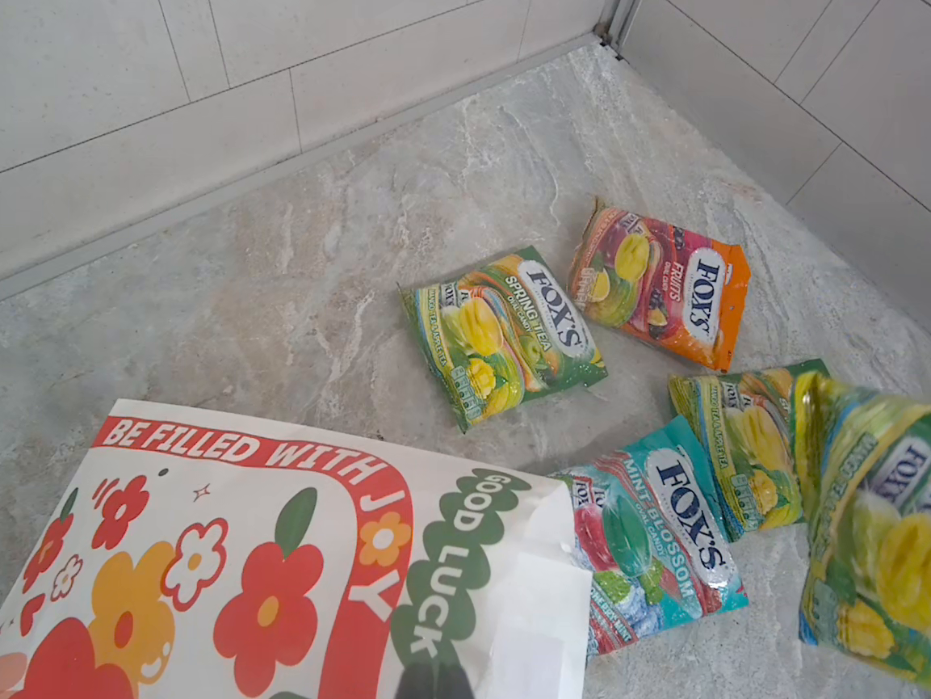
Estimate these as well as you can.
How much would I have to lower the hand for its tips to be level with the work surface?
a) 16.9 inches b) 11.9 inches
b) 11.9 inches
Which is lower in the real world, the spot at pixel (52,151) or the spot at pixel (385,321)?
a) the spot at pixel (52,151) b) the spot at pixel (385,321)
b) the spot at pixel (385,321)
